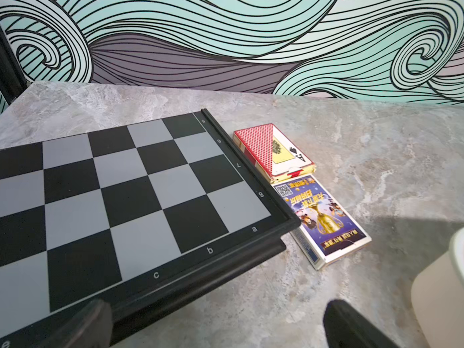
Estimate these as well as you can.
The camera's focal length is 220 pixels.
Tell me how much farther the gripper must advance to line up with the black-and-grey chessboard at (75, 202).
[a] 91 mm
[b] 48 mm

a

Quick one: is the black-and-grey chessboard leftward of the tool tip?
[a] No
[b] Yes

b

